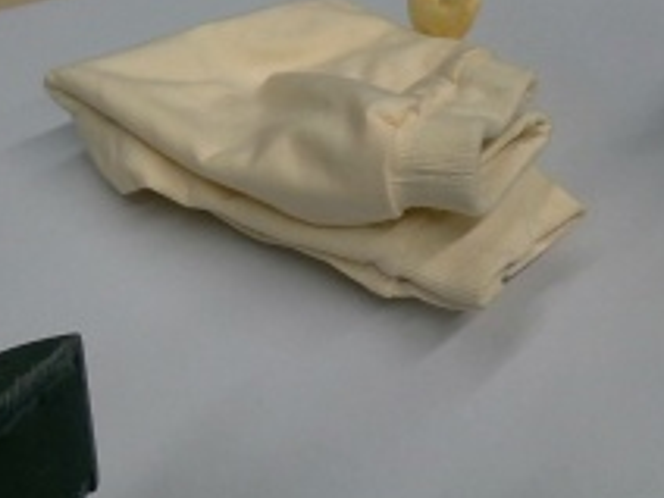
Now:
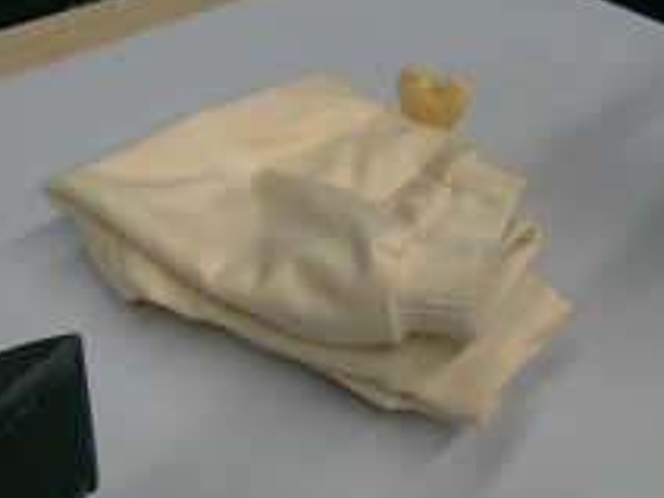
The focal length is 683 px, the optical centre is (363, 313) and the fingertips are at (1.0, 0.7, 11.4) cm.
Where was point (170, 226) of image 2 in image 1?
[168, 114]
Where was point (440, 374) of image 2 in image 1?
[438, 256]
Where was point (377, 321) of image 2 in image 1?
[372, 190]
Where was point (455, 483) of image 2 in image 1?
[453, 374]
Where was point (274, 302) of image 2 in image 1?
[267, 176]
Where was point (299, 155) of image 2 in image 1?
[305, 67]
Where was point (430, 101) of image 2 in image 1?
[440, 12]
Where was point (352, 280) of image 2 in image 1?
[347, 147]
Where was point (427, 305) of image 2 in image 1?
[424, 171]
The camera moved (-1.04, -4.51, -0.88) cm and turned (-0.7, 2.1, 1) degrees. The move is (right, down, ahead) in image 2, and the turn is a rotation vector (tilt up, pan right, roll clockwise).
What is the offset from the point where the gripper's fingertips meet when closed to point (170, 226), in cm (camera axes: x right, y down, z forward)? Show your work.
Same point in image 1: (168, 114)
Lens distortion: small
Corrected for the turn = (168, 114) rotated by (0.7, -2.1, -1) degrees = (136, 106)
Parallax in y = 106 - 226 = -120 px
Pixels from centre = 106 - 313 = -207 px
Depth = (focal length · move down - pixels from centre · move ahead) / parallax = (683 · (-4.51) - (-207) · (-0.88)) / (-120) = (-3080.33 - 182.16) / (-120) = -3262.49 / (-120) = 27.2 cm
Right of the camera = (x - centre x) · depth / focal length = (170 - 363) · 27.2 / 683 = -7.7 cm
Down from the camera = (y - centre y) · depth / focal length = (226 - 313) · 27.2 / 683 = -3.5 cm
From the fingertips = (right, down, depth) - fingertips = (-7.7, -3.5, 27.2) - (1.0, 0.7, 11.4) = (-8.7, -4.2, 15.8) cm
Between the fingers? no
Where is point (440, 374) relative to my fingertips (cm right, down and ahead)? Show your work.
Same point in image 1: (438, 256)
Lens distortion: small
Corrected for the turn = (438, 256) rotated by (0.7, -2.1, -1) degrees = (412, 247)
Parallax in y = 247 - 374 = -127 px
Pixels from centre = 247 - 313 = -66 px
Depth = (focal length · move down - pixels from centre · move ahead) / parallax = (683 · (-4.51) - (-66) · (-0.88)) / (-127) = (-3080.33 - 58.08) / (-127) = -3138.41 / (-127) = 24.7 cm
Right of the camera = (x - centre x) · depth / focal length = (440 - 363) · 24.7 / 683 = 2.8 cm
Down from the camera = (y - centre y) · depth / focal length = (374 - 313) · 24.7 / 683 = 2.2 cm
From the fingertips = (right, down, depth) - fingertips = (2.8, 2.2, 24.7) - (1.0, 0.7, 11.4) = (1.8, 1.5, 13.3) cm
Between the fingers? no
